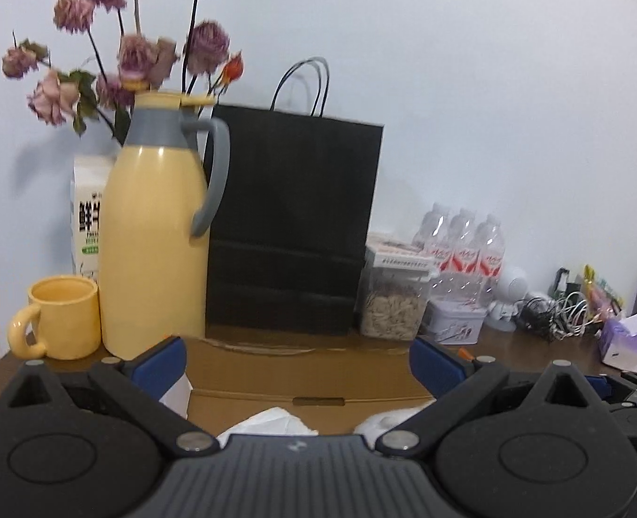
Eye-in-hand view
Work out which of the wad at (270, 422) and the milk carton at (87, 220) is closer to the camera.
The wad.

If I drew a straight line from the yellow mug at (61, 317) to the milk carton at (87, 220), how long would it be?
145 millimetres.

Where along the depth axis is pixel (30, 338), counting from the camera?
323 millimetres.

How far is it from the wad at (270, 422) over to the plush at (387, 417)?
112 millimetres.

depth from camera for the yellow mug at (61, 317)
315 millimetres.

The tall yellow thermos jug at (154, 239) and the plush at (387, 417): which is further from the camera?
The tall yellow thermos jug.

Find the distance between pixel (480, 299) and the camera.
648 millimetres.

